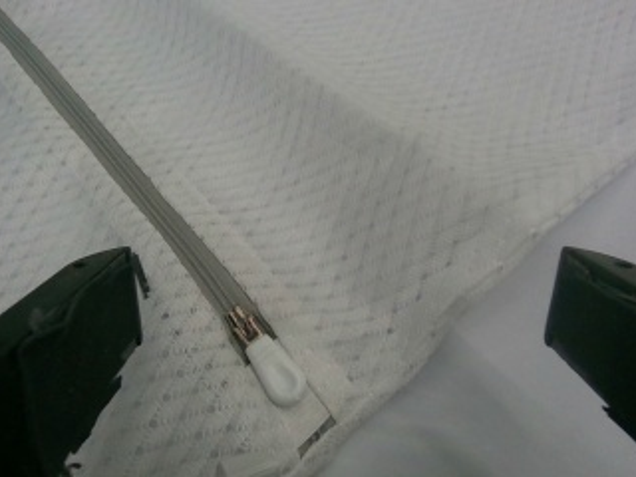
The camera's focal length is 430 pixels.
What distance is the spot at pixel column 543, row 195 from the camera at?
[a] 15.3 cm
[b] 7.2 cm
a
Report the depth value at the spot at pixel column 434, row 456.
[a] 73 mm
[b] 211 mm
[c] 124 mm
c
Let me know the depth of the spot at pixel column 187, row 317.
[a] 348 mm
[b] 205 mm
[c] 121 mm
c
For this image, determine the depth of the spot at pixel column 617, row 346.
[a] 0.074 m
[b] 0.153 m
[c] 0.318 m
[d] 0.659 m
a
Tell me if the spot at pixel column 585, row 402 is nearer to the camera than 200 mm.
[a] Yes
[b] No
a
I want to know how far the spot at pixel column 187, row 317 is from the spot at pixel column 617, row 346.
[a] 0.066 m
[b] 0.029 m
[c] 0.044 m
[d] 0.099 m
d
